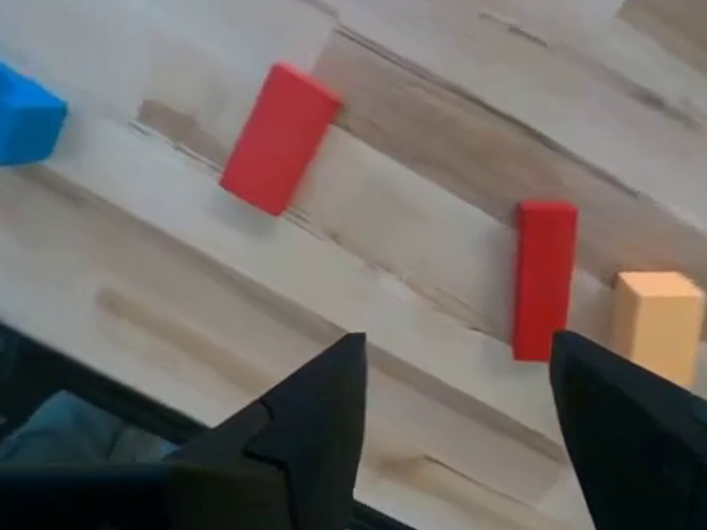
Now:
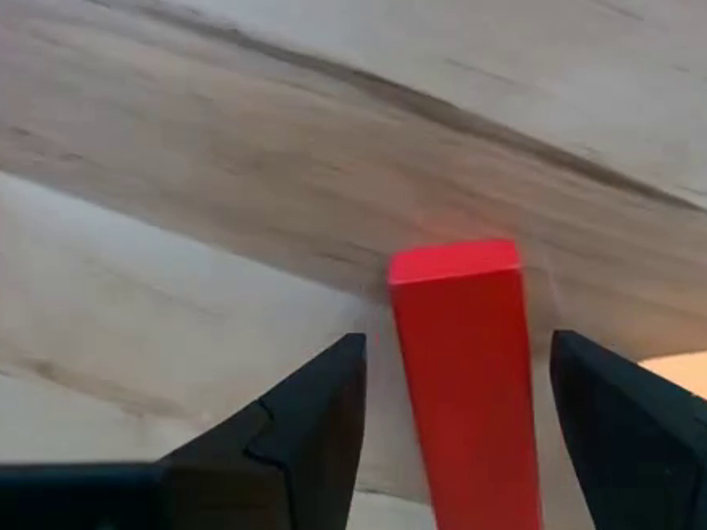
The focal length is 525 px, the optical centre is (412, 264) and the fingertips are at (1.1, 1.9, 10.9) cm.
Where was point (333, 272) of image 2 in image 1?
[489, 206]
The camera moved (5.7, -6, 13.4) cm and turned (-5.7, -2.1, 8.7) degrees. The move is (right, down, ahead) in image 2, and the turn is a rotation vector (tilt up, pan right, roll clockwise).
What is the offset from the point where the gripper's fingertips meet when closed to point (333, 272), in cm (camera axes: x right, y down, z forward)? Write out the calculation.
Same point in image 1: (489, 206)
Lens distortion: small
Without the rotation = (489, 206) rotated by (5.7, 2.1, -8.7) degrees = (496, 139)
Shift in x = 496 − 333 = 163 px
Pixels from centre = 496 − 412 = 84 px
Depth = (focal length × move right − pixels from centre × move ahead) / shift = (525 × 5.7 − 84 × 13.4) / 163 = (2992.5 − 1125.6) / 163 = 1866.9 / 163 = 11.5 cm
Right of the camera = (x − centre x) × depth / focal length = (333 − 412) × 11.5 / 525 = -1.7 cm
Down from the camera = (y − centre y) × depth / focal length = (272 − 264) × 11.5 / 525 = 0.2 cm
From the fingertips = (right, down, depth) − fingertips = (-1.7, 0.2, 11.5) − (1.1, 1.9, 10.9) = (-2.8, -1.7, 0.6) cm
Between the fingers? maybe
